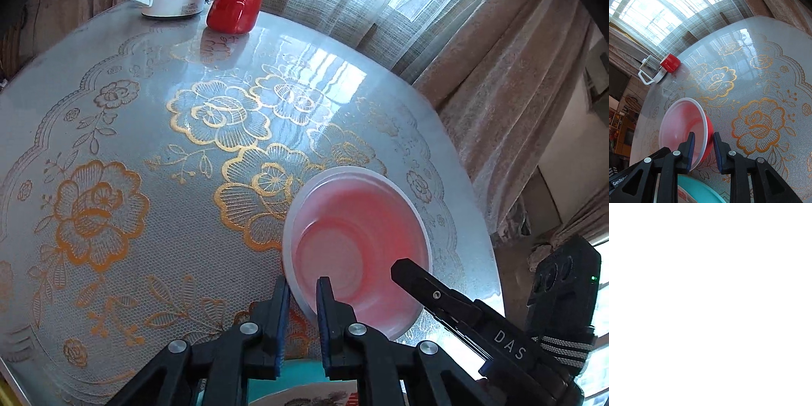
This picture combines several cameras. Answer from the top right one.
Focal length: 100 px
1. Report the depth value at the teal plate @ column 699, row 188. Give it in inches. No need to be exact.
4 in
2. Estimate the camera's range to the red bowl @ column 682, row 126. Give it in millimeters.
177 mm
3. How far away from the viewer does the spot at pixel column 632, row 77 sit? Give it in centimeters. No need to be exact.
107 cm
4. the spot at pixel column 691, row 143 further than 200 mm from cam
no
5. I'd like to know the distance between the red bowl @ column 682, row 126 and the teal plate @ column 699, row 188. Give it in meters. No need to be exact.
0.12 m
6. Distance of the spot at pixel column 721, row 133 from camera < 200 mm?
yes
